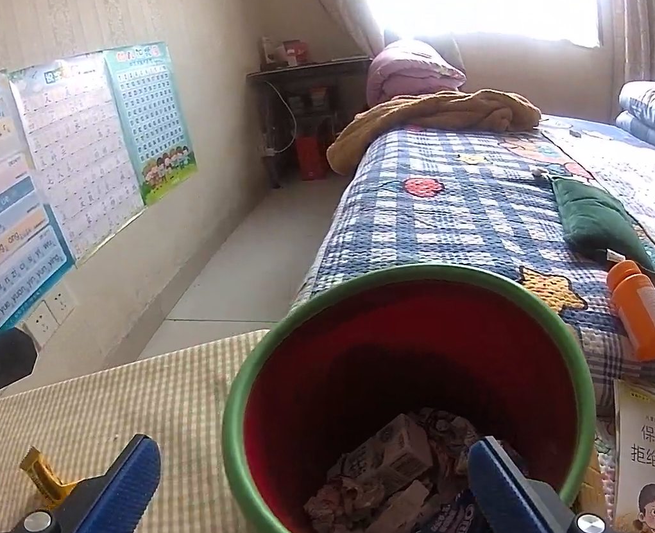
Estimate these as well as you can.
Length of the straight line joining the spot at (377, 389) and the spot at (498, 43), in cm?
Answer:
255
Compute the norm of the vector from the spot at (235, 85) to the spot at (271, 22). [cm]
Answer:
73
how far away is the spot at (498, 43) from the camera in this shot
[cm]
Answer:
208
In this image, which is closer: the spot at (235, 85) or the spot at (343, 121)?
Answer:
spot at (235, 85)
Which sits in front relative to the camera, the spot at (271, 22) or the spot at (95, 410)?
Answer:
spot at (95, 410)
Is the spot at (377, 389) nearer to the camera than the spot at (426, 26), or the other way round?
Answer:
spot at (377, 389)
Next, the distance between the spot at (95, 410) and the spot at (343, 121). [cm]
Answer:
236
